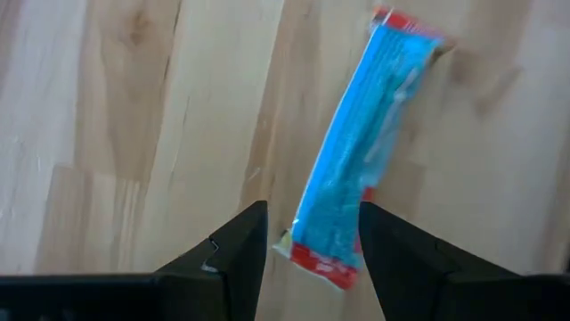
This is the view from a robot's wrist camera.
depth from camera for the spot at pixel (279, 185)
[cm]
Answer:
The distance between the lens and the spot at pixel (279, 185) is 15 cm.
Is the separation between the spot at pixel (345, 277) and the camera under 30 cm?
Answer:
yes
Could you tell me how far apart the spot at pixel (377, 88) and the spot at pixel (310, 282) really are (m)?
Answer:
The actual distance between the spot at pixel (377, 88) and the spot at pixel (310, 282) is close to 0.10 m.
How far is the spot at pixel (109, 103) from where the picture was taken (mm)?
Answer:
The depth of the spot at pixel (109, 103) is 135 mm.
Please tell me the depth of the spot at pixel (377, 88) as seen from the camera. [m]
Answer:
In this image, the depth of the spot at pixel (377, 88) is roughly 0.13 m.
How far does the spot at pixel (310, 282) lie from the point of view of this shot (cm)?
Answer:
Relative to the camera, the spot at pixel (310, 282) sits at a depth of 16 cm.
